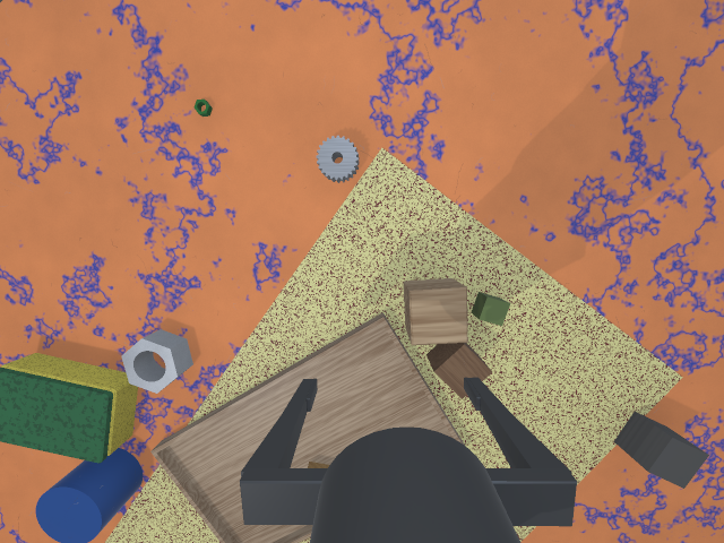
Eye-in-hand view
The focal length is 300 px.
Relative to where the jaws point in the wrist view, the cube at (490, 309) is 0.030 m up.
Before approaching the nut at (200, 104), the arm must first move 0.133 m left and 0.173 m up.
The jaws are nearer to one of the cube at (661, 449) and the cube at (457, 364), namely the cube at (457, 364).
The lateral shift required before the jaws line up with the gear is 0.036 m left.
